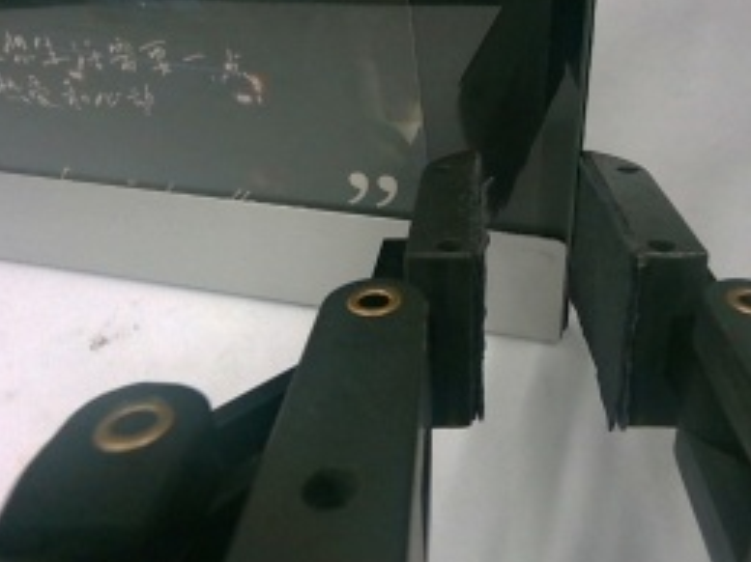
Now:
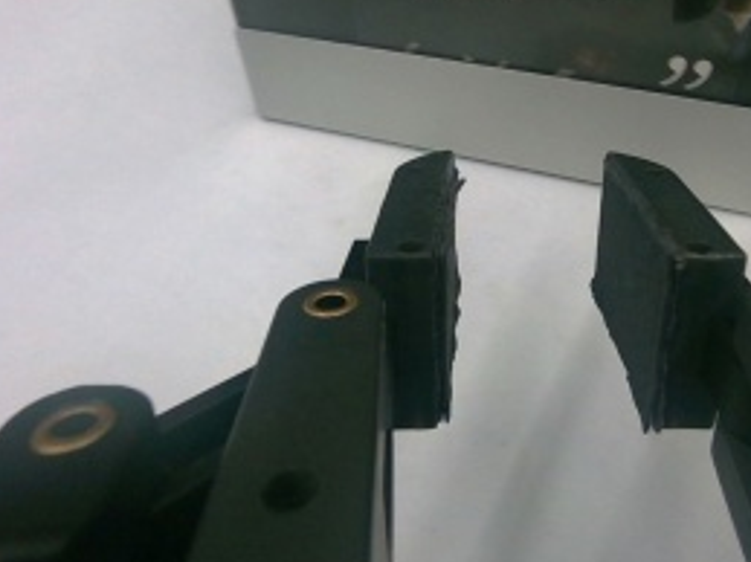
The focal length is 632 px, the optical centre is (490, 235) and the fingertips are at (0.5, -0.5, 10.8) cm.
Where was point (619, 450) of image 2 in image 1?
out of view
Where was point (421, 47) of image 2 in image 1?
[73, 172]
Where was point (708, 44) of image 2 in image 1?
[383, 158]
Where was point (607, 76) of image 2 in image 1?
[288, 197]
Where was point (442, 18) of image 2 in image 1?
[83, 140]
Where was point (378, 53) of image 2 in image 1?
[32, 180]
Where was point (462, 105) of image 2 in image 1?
[147, 232]
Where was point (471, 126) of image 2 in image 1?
[167, 252]
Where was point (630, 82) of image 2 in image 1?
[316, 202]
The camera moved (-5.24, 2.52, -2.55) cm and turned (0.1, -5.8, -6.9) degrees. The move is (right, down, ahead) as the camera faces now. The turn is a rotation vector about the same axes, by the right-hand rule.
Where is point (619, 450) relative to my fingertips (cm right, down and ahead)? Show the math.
In image 1: out of view, so can't triangulate
Estimated depth: about 12.9 cm
Right of the camera = (x - centre x) * depth / focal length = (619 - 490) * 12.9 / 632 = 2.6 cm
Down from the camera = (y - centre y) * depth / focal length = (450 - 235) * 12.9 / 632 = 4.4 cm
From the fingertips = (right, down, depth) - fingertips = (2.6, 4.4, 12.9) - (0.5, -0.5, 10.8) = (2.1, 4.9, 2.1) cm
Between the fingers? no
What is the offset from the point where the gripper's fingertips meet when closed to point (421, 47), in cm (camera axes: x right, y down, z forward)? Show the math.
In image 1: (73, 172)
Lens distortion: small
Without the rotation = (73, 172) rotated by (-0.1, 5.8, 6.9) degrees = (169, 134)
Shift in x = 169 - 421 = -252 px
Pixels from centre = 169 - 490 = -321 px
Depth = (focal length * move right - pixels from centre * move ahead) / shift = (632 * (-5.24) - (-321) * (-2.55)) / (-252) = (-3311.68 - 818.55) / (-252) = -4130.23 / (-252) = 16.4 cm
Right of the camera = (x - centre x) * depth / focal length = (421 - 490) * 16.4 / 632 = -1.8 cm
Down from the camera = (y - centre y) * depth / focal length = (47 - 235) * 16.4 / 632 = -4.9 cm
From the fingertips = (right, down, depth) - fingertips = (-1.8, -4.9, 16.4) - (0.5, -0.5, 10.8) = (-2.3, -4.4, 5.6) cm
Between the fingers? no
